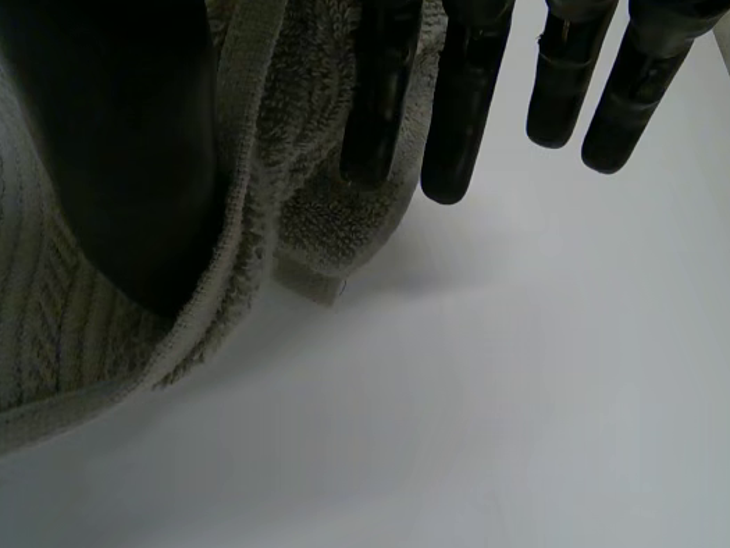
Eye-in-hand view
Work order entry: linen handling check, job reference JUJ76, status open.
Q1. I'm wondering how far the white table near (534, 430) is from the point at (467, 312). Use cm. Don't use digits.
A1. Eight centimetres

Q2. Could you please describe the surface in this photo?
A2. It is a plain, smooth white surface, possibly a tabletop.

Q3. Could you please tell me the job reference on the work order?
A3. JUJ76

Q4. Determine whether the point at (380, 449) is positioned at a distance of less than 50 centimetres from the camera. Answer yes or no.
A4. Yes

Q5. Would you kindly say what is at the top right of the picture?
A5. Those are shiny black fingers, apparently belonging to the robot's hand.

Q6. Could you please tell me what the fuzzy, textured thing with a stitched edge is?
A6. It appears to be a greyish-beige terry cloth or towel.

